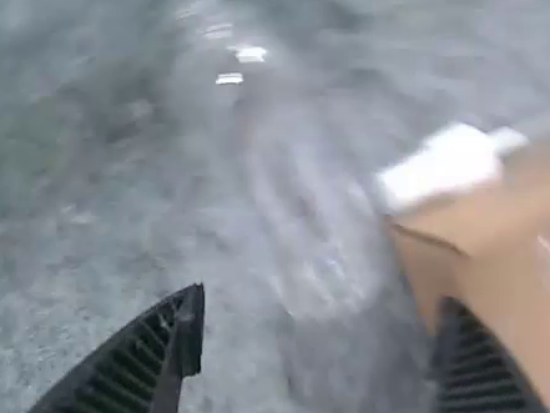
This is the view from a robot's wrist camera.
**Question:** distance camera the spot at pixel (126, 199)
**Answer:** 21 cm from the camera.

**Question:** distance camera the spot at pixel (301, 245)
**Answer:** 23 cm from the camera.

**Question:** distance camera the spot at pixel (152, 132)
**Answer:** 21 cm from the camera.

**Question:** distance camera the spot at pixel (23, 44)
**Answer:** 20 cm from the camera.

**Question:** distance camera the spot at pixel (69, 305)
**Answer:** 21 cm from the camera.

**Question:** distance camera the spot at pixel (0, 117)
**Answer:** 20 cm from the camera.

